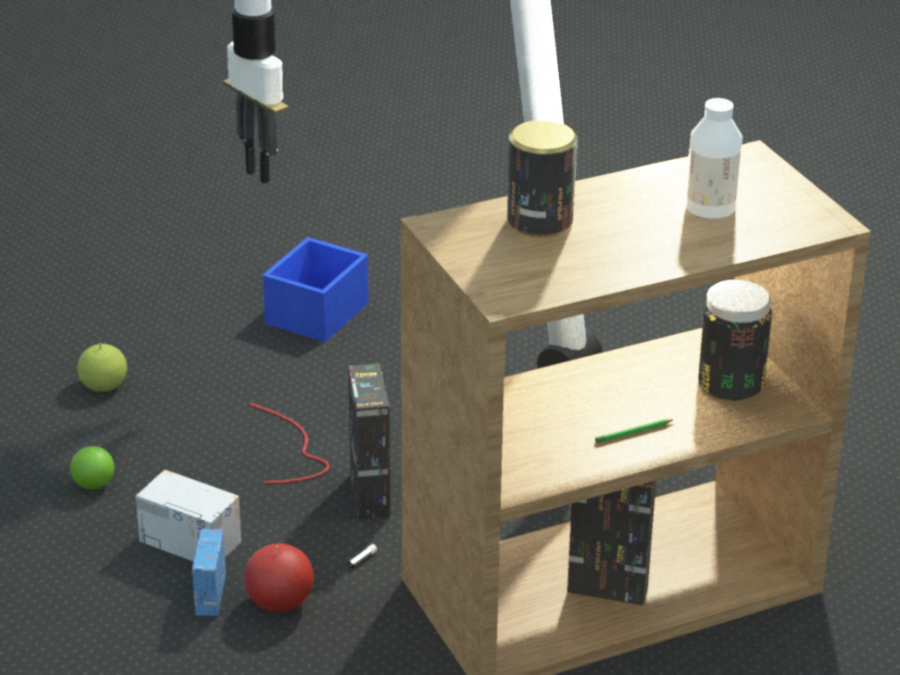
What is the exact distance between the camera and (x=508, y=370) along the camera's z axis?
10.054 feet

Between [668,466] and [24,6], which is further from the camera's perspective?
[24,6]

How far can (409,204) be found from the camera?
3.47 metres

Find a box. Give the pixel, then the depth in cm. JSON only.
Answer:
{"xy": [613, 544], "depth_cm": 256.5}

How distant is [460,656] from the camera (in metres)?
2.53

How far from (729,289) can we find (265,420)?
754mm

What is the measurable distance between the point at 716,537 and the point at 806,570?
13.0cm

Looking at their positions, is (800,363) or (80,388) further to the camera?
(80,388)

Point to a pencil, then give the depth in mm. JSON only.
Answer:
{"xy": [632, 431], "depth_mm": 2470}

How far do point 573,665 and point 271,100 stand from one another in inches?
33.56

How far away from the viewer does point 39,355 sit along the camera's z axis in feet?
10.13

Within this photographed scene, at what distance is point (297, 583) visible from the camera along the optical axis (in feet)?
8.46

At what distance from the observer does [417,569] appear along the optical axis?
2.60 meters

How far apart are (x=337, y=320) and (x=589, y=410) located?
0.71 m

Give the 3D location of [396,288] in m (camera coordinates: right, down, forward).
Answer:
(-0.081, -0.074, 3.248)

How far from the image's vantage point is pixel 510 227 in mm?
2375

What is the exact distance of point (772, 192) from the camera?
2.45 metres

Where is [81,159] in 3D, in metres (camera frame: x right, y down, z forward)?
(-0.617, -0.298, 3.584)

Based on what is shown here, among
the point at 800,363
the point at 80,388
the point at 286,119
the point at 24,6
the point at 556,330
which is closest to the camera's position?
the point at 800,363
